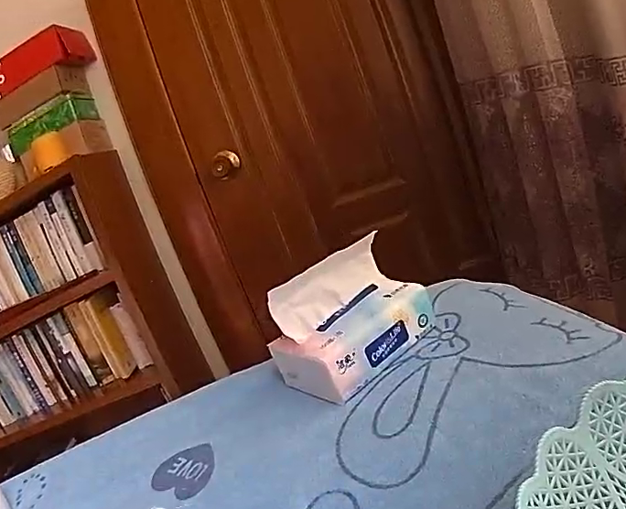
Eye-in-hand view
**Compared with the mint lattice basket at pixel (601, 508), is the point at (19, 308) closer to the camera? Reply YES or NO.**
NO

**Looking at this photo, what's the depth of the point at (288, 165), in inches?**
54.7

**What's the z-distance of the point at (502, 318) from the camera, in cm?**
47.8

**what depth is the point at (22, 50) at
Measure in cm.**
117.1

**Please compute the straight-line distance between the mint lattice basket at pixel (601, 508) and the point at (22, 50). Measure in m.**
1.417

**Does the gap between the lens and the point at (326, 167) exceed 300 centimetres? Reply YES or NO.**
NO

